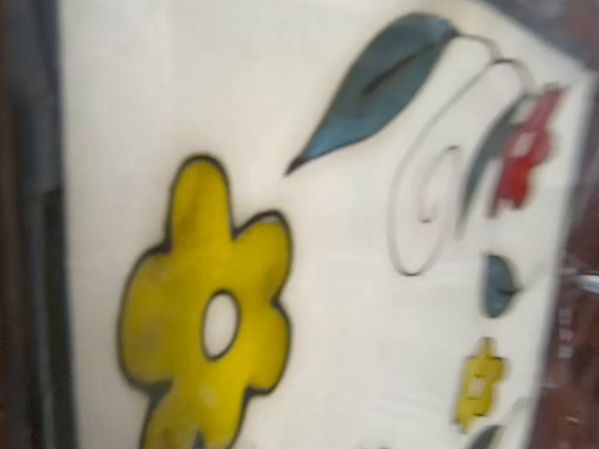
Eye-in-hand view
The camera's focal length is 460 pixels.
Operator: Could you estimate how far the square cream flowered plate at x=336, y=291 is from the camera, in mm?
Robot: 123
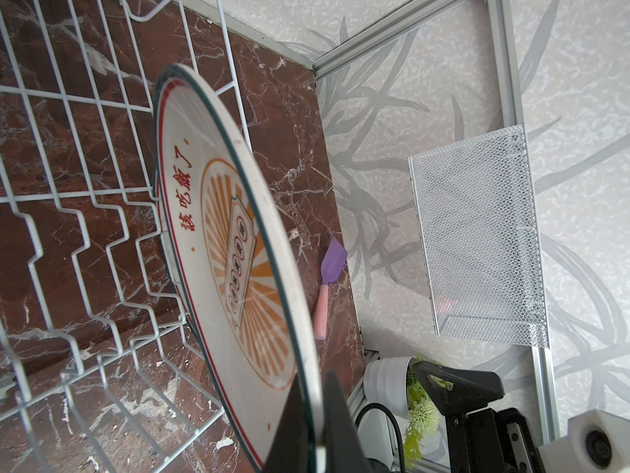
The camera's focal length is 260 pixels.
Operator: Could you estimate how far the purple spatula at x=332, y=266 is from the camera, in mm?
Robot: 581
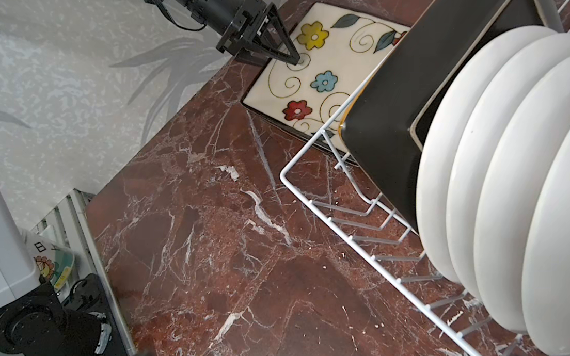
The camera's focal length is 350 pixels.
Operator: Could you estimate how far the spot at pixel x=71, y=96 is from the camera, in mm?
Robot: 650
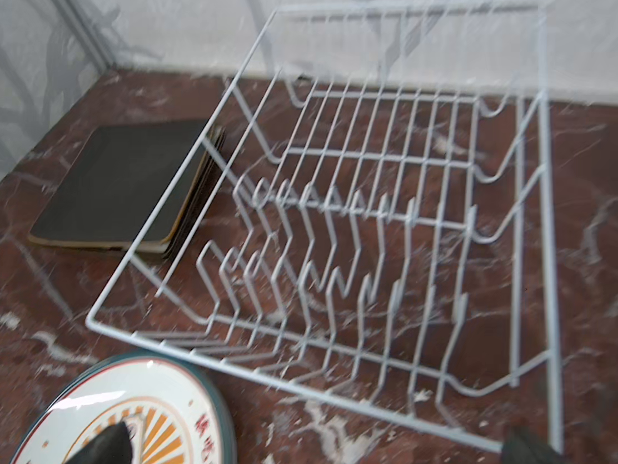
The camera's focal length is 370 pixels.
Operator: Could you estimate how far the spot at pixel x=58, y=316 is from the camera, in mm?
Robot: 452
